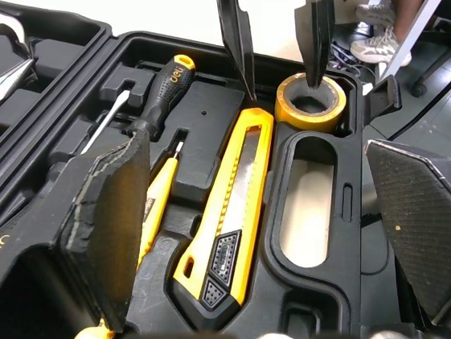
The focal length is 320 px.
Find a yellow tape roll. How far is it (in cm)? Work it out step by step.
Pixel: (294, 93)
Opposite edges: (277, 96), (343, 108)
Apparent size = sqrt((343 - 277)^2 + (108 - 96)^2) = 67 px
Real size: about 4.5 cm
Depth = focal length * real size / apparent size = 320 * 4.5 / 67 = 21.5 cm
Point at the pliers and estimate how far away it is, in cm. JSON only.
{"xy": [315, 16], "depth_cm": 18.5}
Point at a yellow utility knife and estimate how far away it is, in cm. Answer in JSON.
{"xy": [214, 266], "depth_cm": 15.1}
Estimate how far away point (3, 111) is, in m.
0.194
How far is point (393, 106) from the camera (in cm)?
19.5
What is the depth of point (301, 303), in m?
0.151
